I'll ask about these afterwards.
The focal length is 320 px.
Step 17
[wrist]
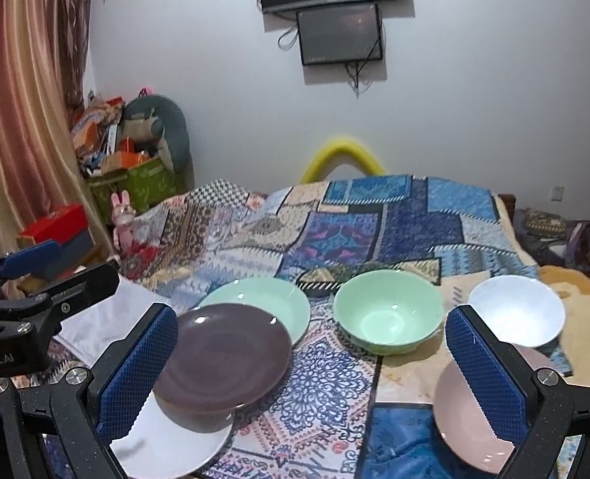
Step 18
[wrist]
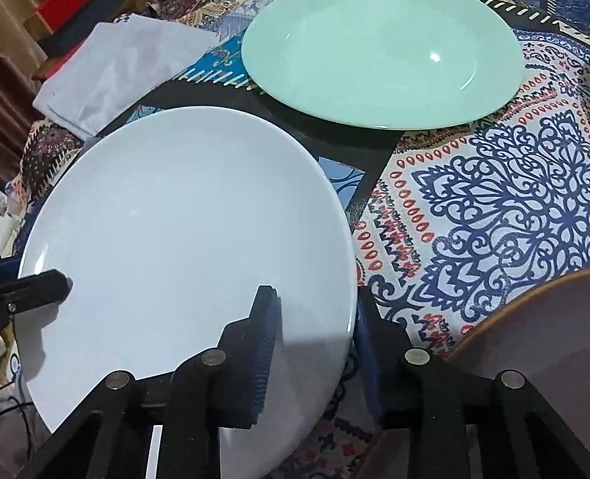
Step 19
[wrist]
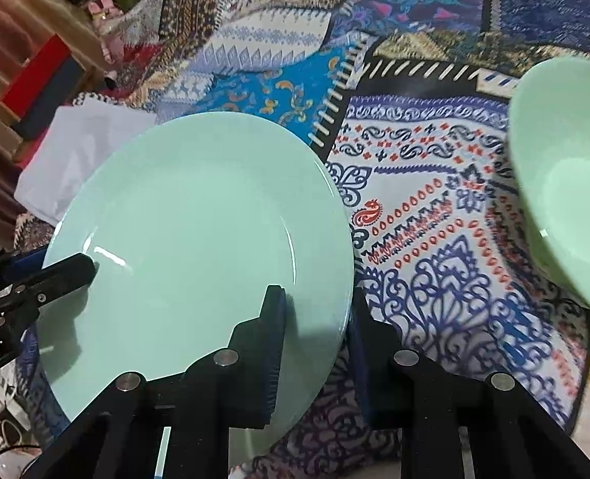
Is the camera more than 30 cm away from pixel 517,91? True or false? False
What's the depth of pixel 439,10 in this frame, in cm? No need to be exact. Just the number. 30
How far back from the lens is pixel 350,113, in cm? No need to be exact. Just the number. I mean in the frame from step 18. 14
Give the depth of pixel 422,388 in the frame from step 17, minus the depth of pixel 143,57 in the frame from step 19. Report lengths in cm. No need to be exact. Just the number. -35
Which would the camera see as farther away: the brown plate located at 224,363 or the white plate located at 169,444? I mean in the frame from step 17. brown plate
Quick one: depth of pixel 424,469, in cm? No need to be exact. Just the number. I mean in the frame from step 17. 23
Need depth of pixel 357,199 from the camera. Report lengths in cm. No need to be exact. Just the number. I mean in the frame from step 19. 17
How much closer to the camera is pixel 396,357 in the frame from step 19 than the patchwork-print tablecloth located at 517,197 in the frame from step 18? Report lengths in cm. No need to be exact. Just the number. 3
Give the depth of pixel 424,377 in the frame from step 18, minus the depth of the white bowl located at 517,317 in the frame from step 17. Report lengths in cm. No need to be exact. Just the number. -31
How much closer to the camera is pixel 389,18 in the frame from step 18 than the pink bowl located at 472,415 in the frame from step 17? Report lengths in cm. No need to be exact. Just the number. 8
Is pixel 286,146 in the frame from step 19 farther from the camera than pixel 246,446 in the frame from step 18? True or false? True
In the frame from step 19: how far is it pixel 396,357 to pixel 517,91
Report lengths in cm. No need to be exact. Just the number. 12
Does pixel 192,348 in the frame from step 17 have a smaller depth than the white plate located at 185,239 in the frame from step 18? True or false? False
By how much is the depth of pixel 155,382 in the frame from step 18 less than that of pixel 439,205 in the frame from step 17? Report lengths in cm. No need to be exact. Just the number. 69
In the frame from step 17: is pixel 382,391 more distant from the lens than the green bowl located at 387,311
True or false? False
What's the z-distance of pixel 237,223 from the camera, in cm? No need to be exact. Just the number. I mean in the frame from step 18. 14
